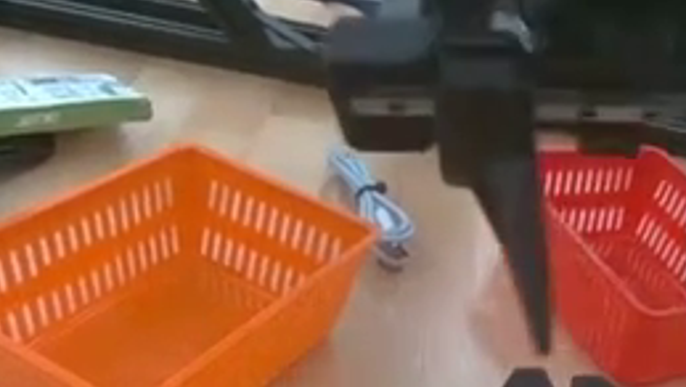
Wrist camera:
Question: Is the spot at (33, 324) farther from the camera than the spot at (462, 279)? Write 1 for yes and 0 for no.
Answer: 0

Question: Is the spot at (25, 303) more than 20 cm from where the picture was taken? Write 1 for yes and 0 for no.
Answer: 1

Question: I wonder if the spot at (602, 330) is further away from the camera than the spot at (385, 136). Write 1 for yes and 0 for no.
Answer: 1

Question: How far off is the spot at (192, 91) from whoever took this picture in cm?
Answer: 62.7 cm

Question: What depth would a depth sensor at the camera report for the spot at (88, 314) in cm?
Answer: 39.9 cm

